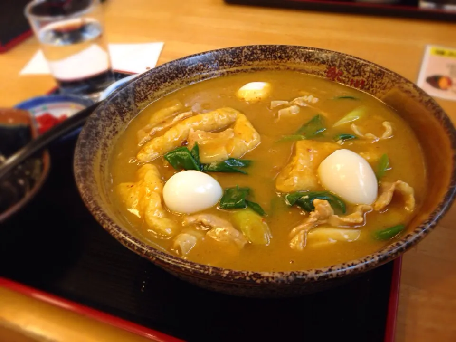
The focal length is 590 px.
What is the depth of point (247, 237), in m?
0.299
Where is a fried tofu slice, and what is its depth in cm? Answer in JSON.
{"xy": [205, 125], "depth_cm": 36.0}
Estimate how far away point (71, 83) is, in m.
0.456
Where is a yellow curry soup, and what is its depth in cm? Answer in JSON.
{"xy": [273, 171], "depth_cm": 33.4}
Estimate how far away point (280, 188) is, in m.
0.320
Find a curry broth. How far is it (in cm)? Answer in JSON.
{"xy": [276, 161], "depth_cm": 33.9}
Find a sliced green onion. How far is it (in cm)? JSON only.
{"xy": [309, 198], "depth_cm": 30.9}
